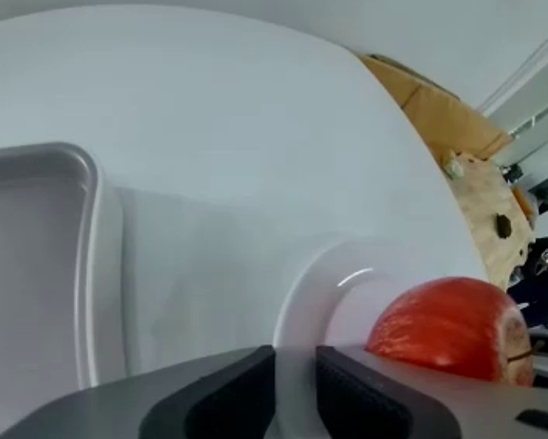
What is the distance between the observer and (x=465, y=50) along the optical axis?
56.6 cm

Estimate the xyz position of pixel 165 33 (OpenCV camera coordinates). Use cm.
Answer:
(-12.0, -20.5, 21.0)

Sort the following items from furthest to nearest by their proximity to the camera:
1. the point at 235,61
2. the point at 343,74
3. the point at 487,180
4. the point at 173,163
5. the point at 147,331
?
the point at 487,180, the point at 343,74, the point at 235,61, the point at 173,163, the point at 147,331

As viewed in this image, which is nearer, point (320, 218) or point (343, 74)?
point (320, 218)

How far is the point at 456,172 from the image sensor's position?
0.90 meters

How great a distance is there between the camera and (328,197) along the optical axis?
16.3 cm

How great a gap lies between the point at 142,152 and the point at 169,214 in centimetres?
4.7

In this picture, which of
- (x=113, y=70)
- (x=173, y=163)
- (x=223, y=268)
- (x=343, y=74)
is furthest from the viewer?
(x=343, y=74)

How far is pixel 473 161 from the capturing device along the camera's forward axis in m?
1.23

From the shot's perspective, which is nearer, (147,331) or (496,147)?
(147,331)

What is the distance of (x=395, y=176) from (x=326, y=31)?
49.0 cm

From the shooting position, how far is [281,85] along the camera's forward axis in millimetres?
218

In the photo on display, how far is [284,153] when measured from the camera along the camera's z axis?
170mm

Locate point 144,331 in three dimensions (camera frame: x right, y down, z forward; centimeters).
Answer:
(-5.6, 4.7, 8.7)

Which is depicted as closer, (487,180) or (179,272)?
(179,272)

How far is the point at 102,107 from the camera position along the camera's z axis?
0.14 m

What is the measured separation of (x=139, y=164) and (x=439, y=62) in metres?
0.95

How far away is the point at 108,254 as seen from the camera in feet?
0.27

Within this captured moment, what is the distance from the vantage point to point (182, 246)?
111 millimetres

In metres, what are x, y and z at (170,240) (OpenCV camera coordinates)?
(-0.051, 0.010, 0.110)

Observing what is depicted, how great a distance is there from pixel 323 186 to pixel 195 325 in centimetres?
12.3

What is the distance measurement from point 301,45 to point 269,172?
0.26 m

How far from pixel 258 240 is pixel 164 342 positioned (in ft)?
0.23
